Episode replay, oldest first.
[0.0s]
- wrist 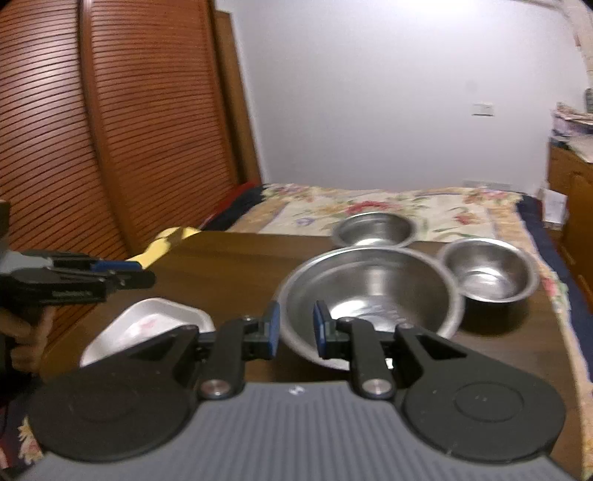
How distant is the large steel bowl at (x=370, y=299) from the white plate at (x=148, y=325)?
Roughly 290 mm.
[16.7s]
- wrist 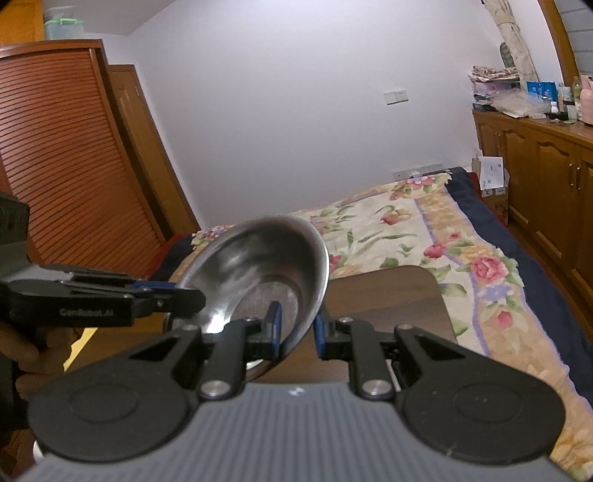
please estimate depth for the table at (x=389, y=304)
Maybe 294 mm.
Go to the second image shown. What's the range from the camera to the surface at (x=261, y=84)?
About 1797 mm from the camera.
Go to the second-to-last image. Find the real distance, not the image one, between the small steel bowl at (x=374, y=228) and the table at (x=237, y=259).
Just about 238 mm.
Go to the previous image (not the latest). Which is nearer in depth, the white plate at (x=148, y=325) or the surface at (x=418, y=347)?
The surface at (x=418, y=347) is nearer.
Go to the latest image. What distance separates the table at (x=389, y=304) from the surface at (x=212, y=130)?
2173 mm or so.
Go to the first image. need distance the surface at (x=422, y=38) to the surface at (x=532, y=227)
My estimate is 1527 mm.
